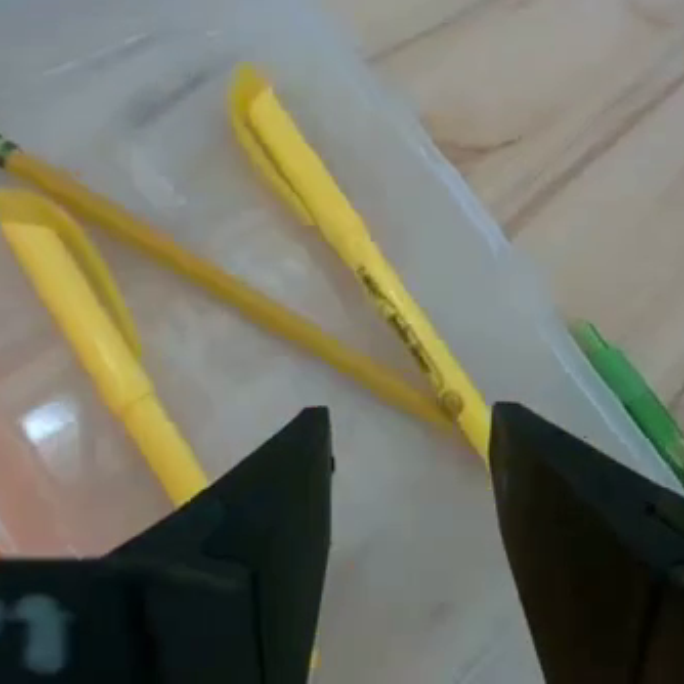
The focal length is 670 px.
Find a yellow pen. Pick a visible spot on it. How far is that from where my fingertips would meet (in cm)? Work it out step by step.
Where the fingertips would meet: at (420, 438), depth ≈ 11.0 cm
Yellow pen: at (56, 252), depth ≈ 16.5 cm
Forward = object depth − fingertip depth = 16.5 − 11.0 = 5.5 cm
Right of the fingertips ≈ -8.6 cm
Down from the fingertips ≈ -3.6 cm
Straight-line distance = √(forward² + right² + down²) = √(5.5² + (-8.6)² + (-3.6)²) = 10.8 cm
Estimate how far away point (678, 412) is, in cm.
22.0
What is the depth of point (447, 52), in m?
0.234
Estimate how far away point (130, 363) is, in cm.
16.5
